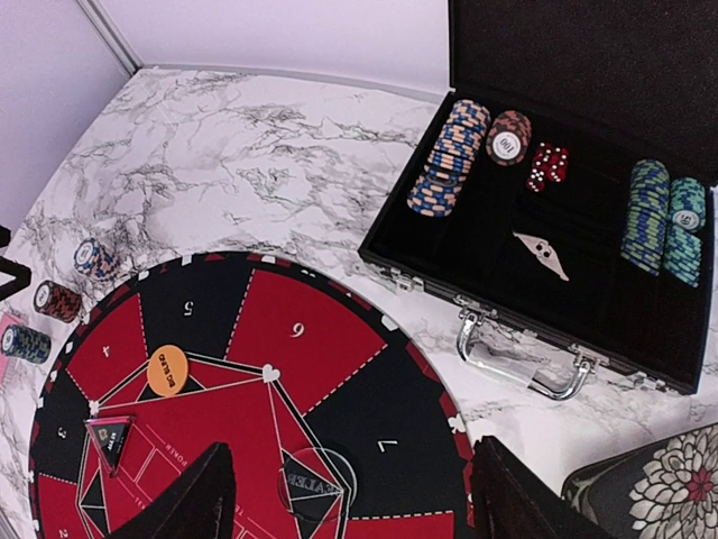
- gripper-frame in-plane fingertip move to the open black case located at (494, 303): 10 centimetres to the right, 5 centimetres down.
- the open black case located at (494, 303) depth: 26 centimetres.
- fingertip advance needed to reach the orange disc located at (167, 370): 19 centimetres.
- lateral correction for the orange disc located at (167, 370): Left.
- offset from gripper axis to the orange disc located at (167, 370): 17 centimetres to the left, 14 centimetres down.
